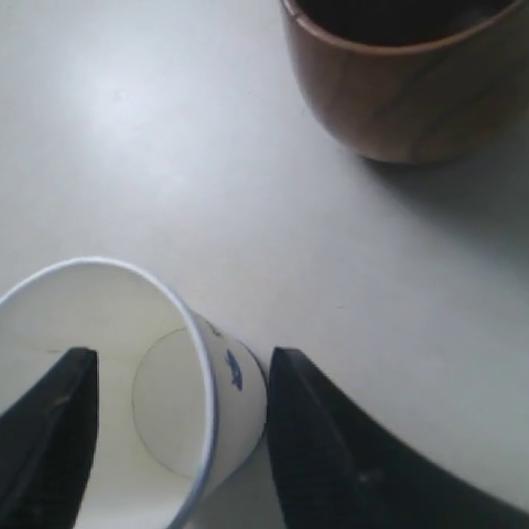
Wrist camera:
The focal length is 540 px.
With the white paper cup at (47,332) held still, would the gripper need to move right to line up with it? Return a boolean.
False
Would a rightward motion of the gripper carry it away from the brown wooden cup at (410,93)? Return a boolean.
False
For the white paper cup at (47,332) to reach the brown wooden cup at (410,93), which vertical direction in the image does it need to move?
Up
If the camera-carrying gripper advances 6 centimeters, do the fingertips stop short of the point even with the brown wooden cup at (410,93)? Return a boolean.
False
